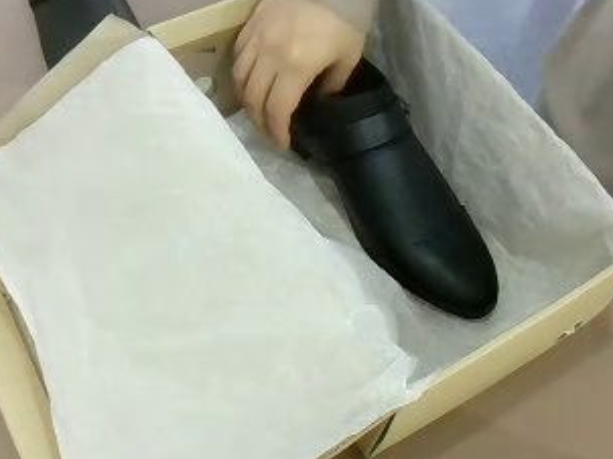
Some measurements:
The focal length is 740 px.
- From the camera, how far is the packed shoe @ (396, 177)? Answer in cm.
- Around 53.2 cm
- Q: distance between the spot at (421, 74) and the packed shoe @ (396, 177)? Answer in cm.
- Around 11.3 cm
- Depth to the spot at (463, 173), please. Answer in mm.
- Around 585 mm
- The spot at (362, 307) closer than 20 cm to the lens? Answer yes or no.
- No
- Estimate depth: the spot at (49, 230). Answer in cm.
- Around 51.1 cm
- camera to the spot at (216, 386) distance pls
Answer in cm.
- Around 42.4 cm
